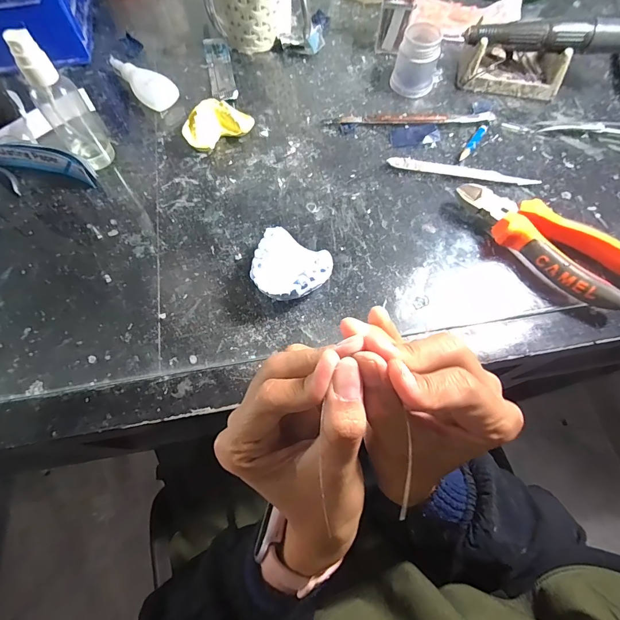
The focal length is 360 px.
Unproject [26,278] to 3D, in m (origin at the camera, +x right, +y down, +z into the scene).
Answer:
(-0.232, -0.026, 0.298)

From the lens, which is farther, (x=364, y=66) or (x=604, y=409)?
(x=604, y=409)

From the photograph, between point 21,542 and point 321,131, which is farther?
point 21,542

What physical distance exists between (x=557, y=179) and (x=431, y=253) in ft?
0.49

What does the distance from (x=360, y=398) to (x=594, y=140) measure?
1.267 ft

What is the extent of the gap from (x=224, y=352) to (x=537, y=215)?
0.27m

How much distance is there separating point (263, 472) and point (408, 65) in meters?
0.39

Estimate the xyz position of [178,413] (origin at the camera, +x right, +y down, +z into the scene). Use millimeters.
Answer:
(-94, 74, 259)

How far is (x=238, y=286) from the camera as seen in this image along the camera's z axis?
297 mm

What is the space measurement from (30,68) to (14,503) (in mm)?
1036

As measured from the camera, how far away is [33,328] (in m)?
0.28

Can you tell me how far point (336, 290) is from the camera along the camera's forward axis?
0.972 feet

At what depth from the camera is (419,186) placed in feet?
1.11

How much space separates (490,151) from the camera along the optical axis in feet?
1.16

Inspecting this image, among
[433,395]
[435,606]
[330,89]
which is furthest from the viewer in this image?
[330,89]

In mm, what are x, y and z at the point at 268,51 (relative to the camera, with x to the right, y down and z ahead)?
(-46, -289, 407)

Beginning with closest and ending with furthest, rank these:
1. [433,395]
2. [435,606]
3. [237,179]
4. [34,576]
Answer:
[433,395], [435,606], [237,179], [34,576]

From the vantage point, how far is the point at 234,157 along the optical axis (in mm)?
349

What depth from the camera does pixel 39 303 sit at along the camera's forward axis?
29.0 cm

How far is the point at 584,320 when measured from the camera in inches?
11.39

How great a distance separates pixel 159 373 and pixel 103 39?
1.295ft

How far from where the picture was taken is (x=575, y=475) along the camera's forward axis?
0.93 meters

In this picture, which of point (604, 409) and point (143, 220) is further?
point (604, 409)
